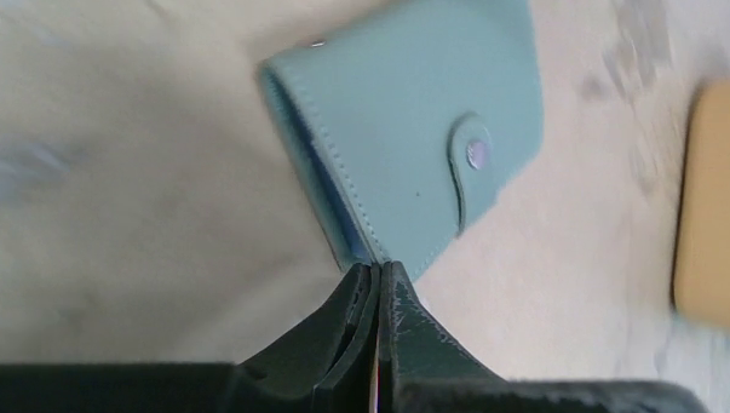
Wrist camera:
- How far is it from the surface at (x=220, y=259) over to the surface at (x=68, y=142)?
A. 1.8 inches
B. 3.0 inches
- A
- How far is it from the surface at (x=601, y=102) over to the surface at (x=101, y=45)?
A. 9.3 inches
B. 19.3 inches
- A
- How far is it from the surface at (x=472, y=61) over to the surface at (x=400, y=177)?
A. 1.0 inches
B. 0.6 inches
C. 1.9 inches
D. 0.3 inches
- C
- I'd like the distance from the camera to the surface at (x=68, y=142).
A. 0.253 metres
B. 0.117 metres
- B
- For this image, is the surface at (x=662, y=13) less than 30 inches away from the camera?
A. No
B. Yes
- B
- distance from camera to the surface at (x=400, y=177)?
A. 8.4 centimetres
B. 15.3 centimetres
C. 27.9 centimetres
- B
